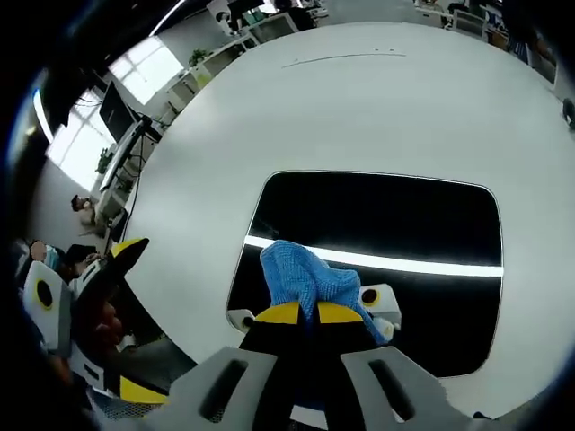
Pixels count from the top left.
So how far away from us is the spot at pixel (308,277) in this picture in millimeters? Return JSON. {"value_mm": 109}
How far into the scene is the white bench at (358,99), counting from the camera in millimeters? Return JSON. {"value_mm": 217}
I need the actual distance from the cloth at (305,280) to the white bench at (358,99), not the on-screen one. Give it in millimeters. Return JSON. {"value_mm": 247}
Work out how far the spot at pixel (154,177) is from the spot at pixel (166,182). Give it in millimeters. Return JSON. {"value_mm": 117}
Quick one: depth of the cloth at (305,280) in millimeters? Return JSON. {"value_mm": 107}
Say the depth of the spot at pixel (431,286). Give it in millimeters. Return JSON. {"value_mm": 104}
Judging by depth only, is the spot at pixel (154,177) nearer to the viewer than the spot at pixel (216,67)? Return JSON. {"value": true}
